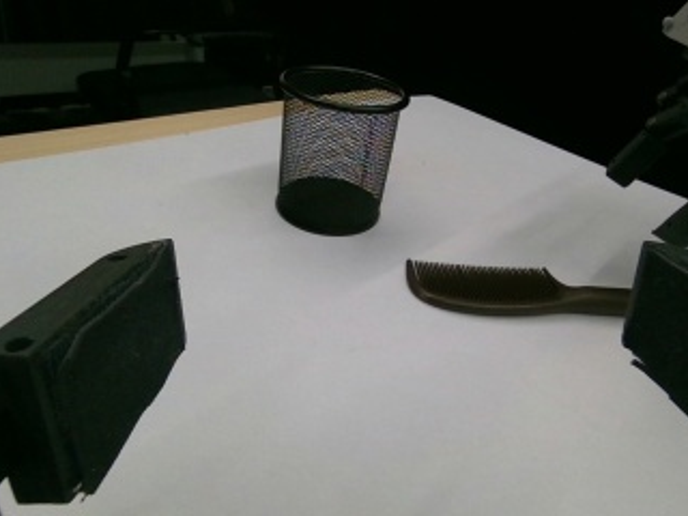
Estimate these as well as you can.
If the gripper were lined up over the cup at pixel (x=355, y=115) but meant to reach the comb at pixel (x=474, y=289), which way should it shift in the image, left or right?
right
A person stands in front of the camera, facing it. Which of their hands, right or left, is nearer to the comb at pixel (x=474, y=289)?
left
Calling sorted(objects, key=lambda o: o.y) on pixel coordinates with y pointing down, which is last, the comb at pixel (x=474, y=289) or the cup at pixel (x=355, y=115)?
the comb
